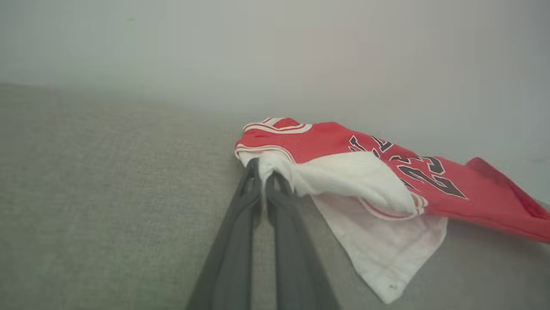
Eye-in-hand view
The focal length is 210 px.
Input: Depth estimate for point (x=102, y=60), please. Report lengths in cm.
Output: About 34.4 centimetres
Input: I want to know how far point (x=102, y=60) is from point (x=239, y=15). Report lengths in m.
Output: About 0.246 metres
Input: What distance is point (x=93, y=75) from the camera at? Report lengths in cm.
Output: About 36.1 centimetres
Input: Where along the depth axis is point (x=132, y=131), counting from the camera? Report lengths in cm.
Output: About 22.9 centimetres
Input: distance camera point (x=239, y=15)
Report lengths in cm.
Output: About 30.3 centimetres
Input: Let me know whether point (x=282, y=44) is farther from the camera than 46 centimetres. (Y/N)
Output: N
